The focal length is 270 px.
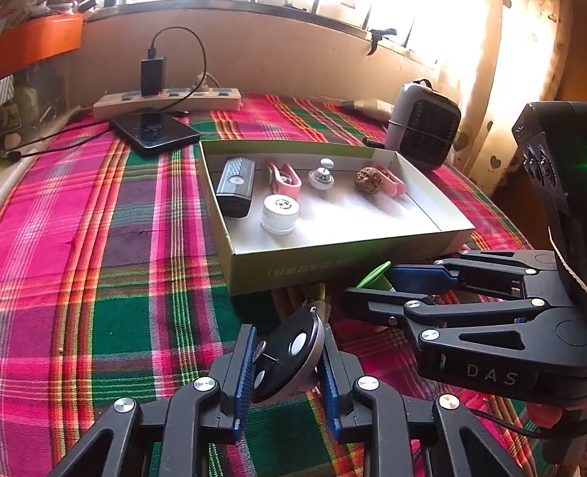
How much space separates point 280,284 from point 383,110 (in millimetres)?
528

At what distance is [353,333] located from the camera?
0.157 m

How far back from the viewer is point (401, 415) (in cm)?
5.9

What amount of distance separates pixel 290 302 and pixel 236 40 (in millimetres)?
567

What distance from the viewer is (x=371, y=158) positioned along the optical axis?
0.315m

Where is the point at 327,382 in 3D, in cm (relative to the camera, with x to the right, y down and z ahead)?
(1.2, 4.7, 7.9)

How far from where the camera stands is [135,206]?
19.7cm

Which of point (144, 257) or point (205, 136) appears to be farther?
point (205, 136)

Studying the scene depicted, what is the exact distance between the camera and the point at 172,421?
0.055m

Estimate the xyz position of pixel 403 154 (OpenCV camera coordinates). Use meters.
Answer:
(0.172, -0.134, 0.384)

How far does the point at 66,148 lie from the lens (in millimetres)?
244

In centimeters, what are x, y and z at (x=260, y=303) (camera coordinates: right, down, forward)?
(-2.0, 3.9, 15.9)

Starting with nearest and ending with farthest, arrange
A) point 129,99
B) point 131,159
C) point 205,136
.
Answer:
point 131,159 → point 205,136 → point 129,99

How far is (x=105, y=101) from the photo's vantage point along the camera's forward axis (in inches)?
13.05

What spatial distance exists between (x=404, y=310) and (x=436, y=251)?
0.138m

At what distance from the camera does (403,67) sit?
596 mm

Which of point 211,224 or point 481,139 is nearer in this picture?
point 211,224

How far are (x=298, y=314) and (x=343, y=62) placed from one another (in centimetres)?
66.3

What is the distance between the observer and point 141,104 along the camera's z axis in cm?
34.4

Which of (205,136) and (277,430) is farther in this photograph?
(205,136)

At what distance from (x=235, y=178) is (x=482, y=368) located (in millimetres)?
199

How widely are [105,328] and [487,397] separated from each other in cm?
26.1

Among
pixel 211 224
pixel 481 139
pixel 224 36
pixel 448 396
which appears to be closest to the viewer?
pixel 448 396
